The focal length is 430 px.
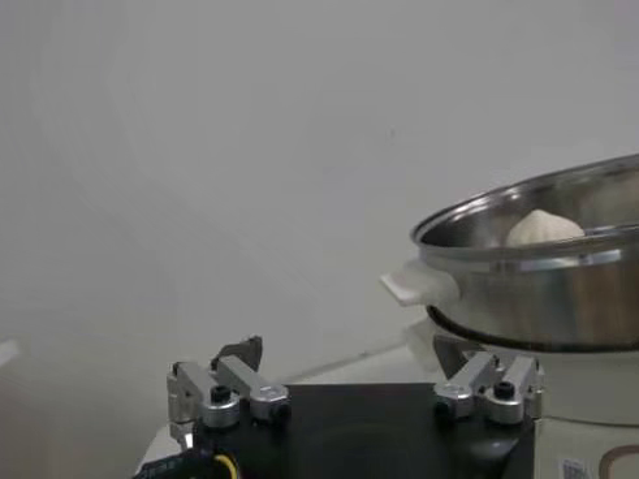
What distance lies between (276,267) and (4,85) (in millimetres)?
451

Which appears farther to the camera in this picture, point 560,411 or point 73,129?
point 73,129

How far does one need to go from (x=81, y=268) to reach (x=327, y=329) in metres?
0.382

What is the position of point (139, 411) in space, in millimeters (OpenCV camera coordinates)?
(-286, 274, 679)

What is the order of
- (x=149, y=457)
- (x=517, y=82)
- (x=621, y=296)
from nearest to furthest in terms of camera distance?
(x=621, y=296) < (x=149, y=457) < (x=517, y=82)

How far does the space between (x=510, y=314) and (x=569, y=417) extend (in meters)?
0.081

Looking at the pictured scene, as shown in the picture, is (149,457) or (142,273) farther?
(142,273)

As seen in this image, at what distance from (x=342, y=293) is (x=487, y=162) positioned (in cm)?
30.1

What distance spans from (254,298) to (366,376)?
20.5cm

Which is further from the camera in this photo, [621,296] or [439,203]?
[439,203]

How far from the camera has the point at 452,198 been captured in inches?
25.92

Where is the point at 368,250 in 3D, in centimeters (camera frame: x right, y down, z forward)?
(7.7, 1.7, 66.2)

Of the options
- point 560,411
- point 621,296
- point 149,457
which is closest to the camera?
point 621,296

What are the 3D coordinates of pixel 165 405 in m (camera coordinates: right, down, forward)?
(-0.245, 0.264, 0.680)

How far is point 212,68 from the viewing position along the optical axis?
60.6cm

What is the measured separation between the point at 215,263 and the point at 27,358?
323 mm

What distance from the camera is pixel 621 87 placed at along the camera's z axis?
2.114 ft

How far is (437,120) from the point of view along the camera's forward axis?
2.091ft

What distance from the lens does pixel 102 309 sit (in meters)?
0.648

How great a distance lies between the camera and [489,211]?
0.481 meters

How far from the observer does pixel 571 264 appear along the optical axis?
0.248m

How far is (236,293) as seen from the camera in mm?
659

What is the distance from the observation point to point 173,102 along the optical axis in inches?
23.99
